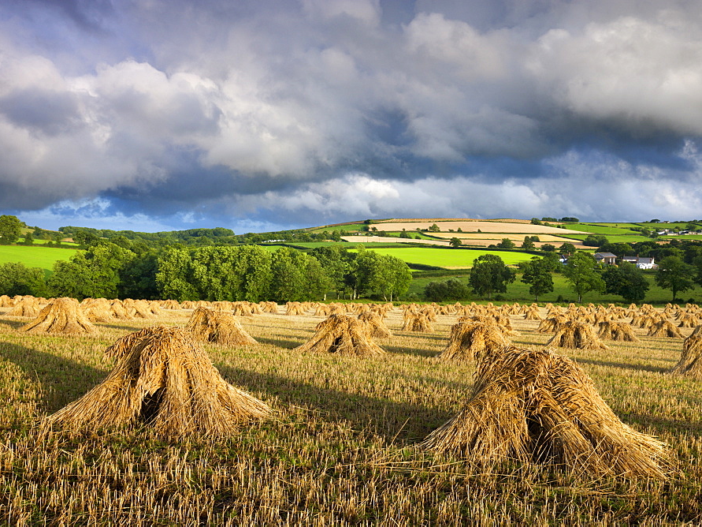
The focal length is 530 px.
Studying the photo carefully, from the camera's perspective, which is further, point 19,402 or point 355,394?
point 355,394

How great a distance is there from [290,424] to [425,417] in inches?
95.5

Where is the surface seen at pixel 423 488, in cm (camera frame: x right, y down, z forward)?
(82, 255, 594)

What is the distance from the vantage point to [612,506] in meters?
5.76

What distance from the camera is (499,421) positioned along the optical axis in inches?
284

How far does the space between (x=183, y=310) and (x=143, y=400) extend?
45.3 meters

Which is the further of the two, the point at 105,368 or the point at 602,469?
the point at 105,368

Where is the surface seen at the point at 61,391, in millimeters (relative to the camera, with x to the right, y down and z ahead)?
(-5652, 2502, 10420)

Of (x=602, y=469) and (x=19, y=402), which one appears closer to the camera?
(x=602, y=469)

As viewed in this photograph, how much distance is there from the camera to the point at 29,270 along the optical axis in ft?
244

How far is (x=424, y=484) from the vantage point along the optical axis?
6.11 m

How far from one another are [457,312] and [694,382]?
42.5m

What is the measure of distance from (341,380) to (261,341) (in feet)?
33.5

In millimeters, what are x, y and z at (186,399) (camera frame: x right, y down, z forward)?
(-2620, 2168, 8451)

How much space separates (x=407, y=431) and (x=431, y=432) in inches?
15.6

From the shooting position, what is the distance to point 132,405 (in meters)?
8.47

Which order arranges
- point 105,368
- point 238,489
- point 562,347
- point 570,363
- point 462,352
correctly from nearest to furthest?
point 238,489
point 570,363
point 105,368
point 462,352
point 562,347

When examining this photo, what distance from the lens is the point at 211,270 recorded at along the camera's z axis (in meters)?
77.8

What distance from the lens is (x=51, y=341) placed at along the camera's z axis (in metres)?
18.9

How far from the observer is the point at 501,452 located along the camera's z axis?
23.1 feet

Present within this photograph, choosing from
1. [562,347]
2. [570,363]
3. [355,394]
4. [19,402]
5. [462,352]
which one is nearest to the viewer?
[570,363]

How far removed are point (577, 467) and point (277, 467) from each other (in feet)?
12.6

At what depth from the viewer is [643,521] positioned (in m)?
5.33
